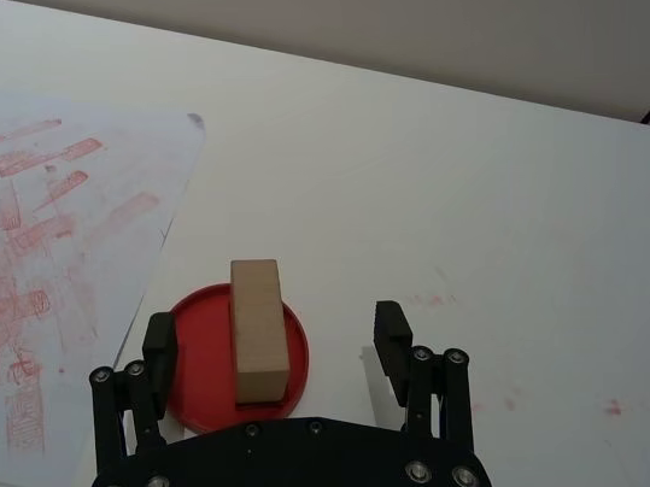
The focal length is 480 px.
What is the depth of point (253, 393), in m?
0.168
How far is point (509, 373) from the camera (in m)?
0.208
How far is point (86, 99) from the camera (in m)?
0.299
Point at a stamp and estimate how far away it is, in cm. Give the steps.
Position in the image: (261, 326)
Opposite edges: (232, 332), (284, 330)
Size in pixels = √((284 - 232)² + (332 - 330)²) = 52 px
True size ≈ 1.8 cm
Depth = focal length · true size / size in pixels = 480 · 1.8 / 52 = 16.6 cm
